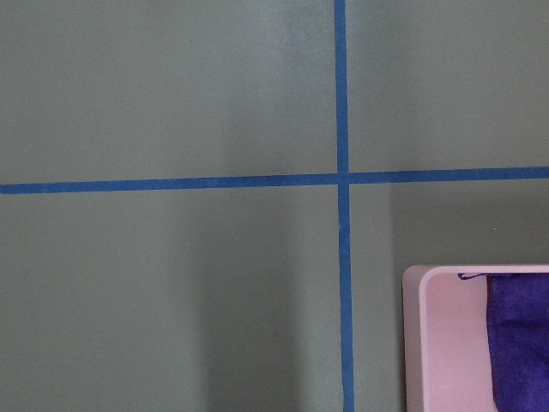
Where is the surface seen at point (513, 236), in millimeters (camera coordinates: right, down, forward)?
(203, 27, 338)

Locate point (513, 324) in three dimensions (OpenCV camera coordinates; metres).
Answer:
(0.192, 0.096, 0.320)

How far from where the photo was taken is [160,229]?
375mm

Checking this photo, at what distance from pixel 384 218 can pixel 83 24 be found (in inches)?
13.76

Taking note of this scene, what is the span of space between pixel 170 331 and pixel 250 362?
0.261 feet

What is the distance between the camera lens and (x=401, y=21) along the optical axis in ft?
1.174

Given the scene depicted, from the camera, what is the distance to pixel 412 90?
35.4 cm

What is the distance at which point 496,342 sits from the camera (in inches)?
12.81

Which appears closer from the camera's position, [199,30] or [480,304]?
[480,304]

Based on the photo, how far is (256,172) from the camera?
36.7 cm

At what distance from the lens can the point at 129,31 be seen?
389mm

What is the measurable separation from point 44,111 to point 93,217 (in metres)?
0.120

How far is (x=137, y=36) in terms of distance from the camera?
38.8 centimetres

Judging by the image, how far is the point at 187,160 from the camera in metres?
0.375

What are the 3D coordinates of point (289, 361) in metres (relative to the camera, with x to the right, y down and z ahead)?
(0.012, 0.140, 0.354)

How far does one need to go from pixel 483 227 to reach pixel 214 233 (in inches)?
9.32

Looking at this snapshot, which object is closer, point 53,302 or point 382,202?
point 382,202

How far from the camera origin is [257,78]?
1.218ft

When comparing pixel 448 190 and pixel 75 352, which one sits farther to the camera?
pixel 75 352

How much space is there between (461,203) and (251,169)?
188mm

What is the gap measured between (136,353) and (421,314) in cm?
26.3
